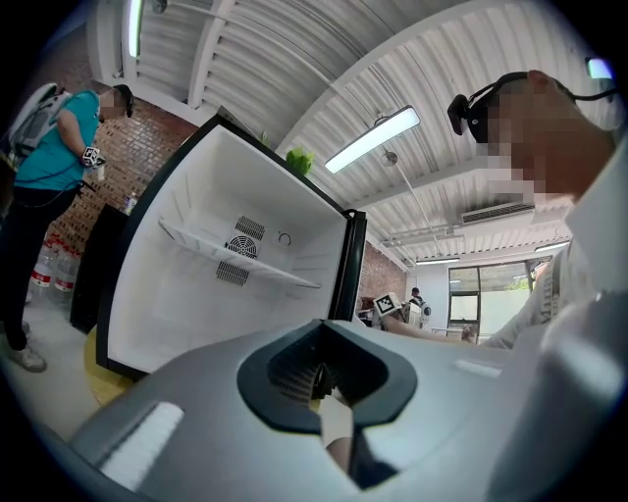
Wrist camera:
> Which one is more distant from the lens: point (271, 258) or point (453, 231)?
Point (453, 231)
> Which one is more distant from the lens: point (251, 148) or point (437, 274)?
Point (437, 274)
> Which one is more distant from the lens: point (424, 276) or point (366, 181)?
Point (424, 276)
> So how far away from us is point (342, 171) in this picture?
7.3 feet
